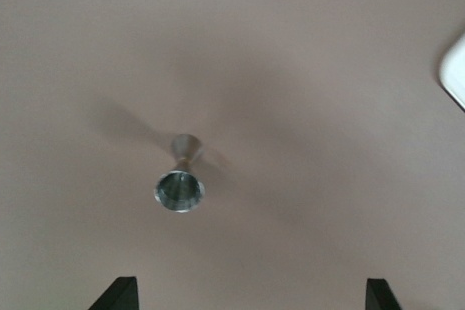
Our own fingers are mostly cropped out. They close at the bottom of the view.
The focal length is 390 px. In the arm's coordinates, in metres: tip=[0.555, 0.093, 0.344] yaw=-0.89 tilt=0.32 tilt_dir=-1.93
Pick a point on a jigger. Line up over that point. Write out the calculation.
Jigger: at (180, 187)
Going straight down, the gripper lands at: (220, 107)
Offset right in the picture ≈ -0.049 m
Offset up in the picture ≈ -0.056 m
Picture right, in the arm's axes = (cos(yaw), sin(yaw)) = (cos(-0.89), sin(-0.89)) = (0.629, -0.777)
Picture up, in the arm's axes = (-sin(yaw), cos(yaw)) = (0.777, 0.629)
Move = offset right × picture right + offset up × picture up = -0.049 × (0.629, -0.777) + (-0.056) × (0.777, 0.629) = (-0.074, 0.003) m
New position = tip + move = (0.555, 0.093) + (-0.074, 0.003) = (0.481, 0.096) m
Length of the move = √((-0.074)² + 0.003²) = 0.074 m
Lined up before the move (within 0.02 m)? 0.074 ≥ 0.02, so no
